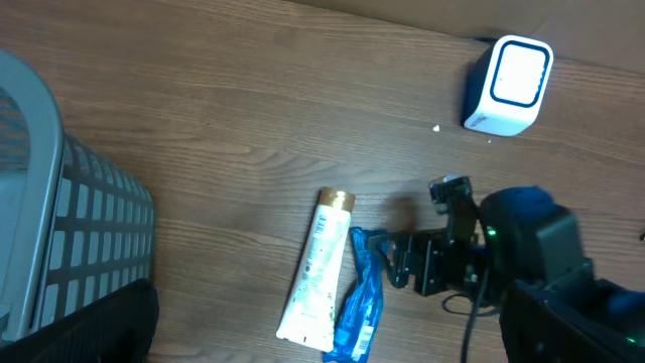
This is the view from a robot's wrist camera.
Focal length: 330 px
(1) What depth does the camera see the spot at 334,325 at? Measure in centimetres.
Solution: 43.7 centimetres
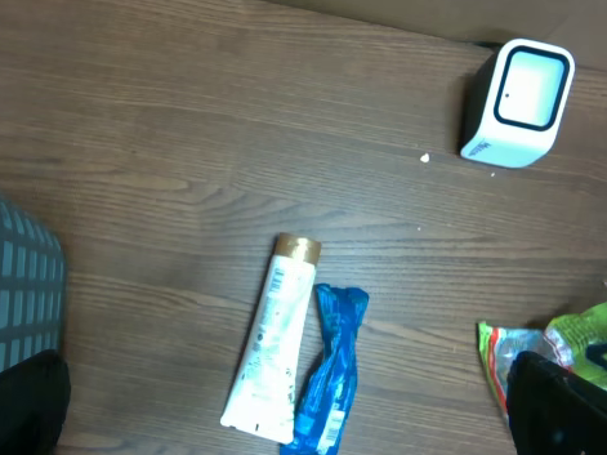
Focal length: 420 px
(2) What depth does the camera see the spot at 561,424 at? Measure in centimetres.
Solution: 7.4 centimetres
